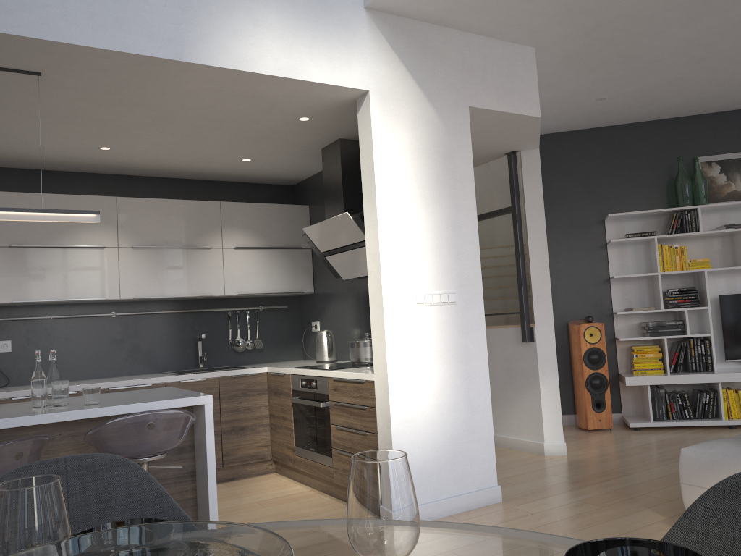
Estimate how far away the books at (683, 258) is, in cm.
616.3
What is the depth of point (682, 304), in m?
6.114
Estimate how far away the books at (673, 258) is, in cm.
618.6
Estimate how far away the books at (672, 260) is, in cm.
617.2
